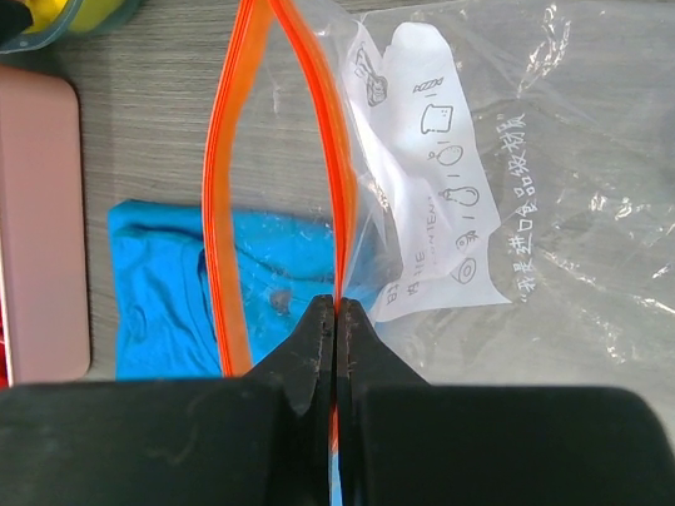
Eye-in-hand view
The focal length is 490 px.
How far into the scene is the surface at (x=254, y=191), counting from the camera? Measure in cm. About 36.6 centimetres
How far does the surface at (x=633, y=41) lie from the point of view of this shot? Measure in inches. About 9.5 inches
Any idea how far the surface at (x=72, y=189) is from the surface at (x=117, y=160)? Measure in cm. About 5.3 centimetres
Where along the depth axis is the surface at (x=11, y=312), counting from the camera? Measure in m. About 0.404 metres
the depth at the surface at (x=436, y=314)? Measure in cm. About 30.6 centimetres
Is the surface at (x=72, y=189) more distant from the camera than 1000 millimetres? No
